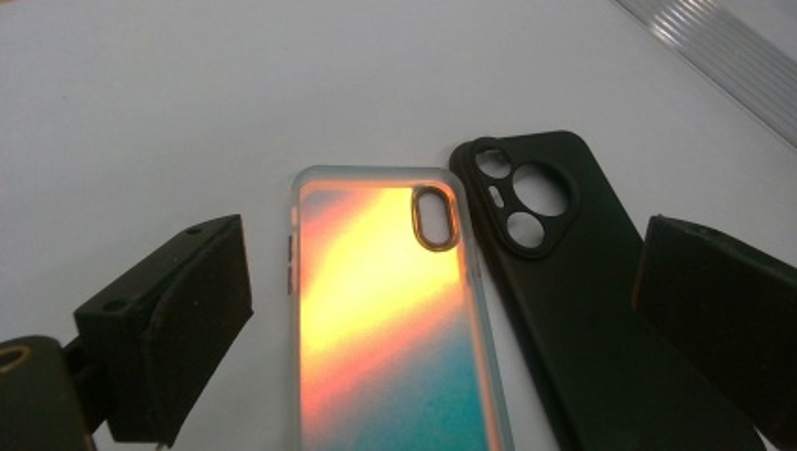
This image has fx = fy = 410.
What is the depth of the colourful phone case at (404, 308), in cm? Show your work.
True size ≈ 7.5 cm
Edges: (294, 311), (484, 307)
Size in pixels = √((484 − 294)² + (311 − 307)²) = 190 px
Depth = focal length × true size / size in pixels = 410 × 7.5 / 190 = 16.2 cm
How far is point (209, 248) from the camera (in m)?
0.078
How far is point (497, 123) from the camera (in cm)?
21.8
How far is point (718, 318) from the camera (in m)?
0.076
